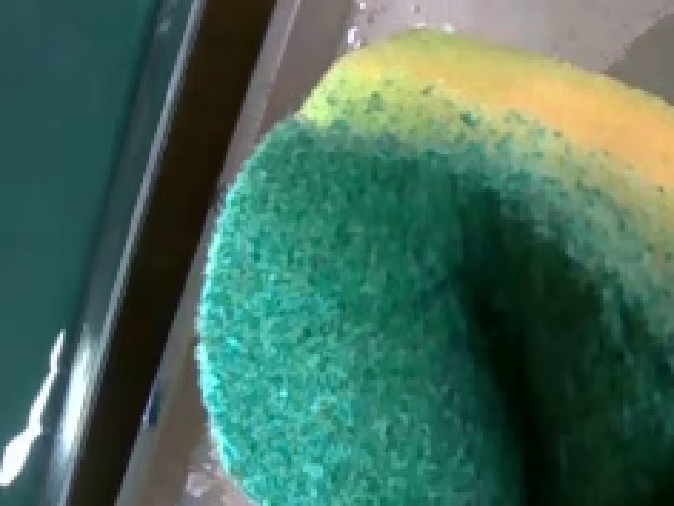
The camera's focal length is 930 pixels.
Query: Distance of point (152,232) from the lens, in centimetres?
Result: Depth: 18 centimetres.
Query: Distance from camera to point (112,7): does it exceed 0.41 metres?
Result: no
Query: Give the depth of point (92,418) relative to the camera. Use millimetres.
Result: Looks like 195 millimetres.
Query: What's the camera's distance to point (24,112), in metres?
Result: I'd estimate 0.17 metres.
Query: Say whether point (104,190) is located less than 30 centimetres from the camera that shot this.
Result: yes
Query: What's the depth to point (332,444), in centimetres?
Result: Looks like 7 centimetres.
